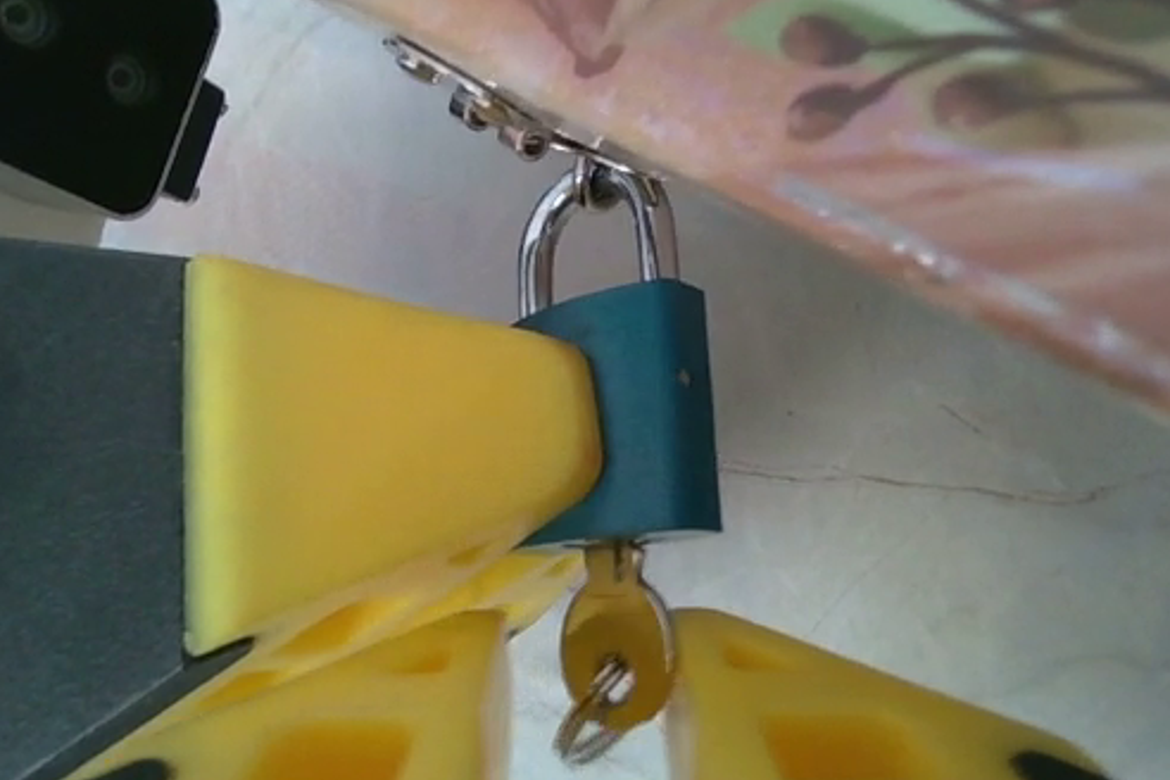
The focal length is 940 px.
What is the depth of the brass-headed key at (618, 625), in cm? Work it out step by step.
True size ≈ 1.9 cm
Opposite edges: (616, 741), (621, 542)
Size in the image = √((621 - 616)² + (741 - 542)²) = 199 px
Depth = focal length · true size / size in the image = 940 · 1.9 / 199 = 9.0 cm
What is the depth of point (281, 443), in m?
0.08
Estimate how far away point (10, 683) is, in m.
0.08
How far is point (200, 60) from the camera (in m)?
0.16
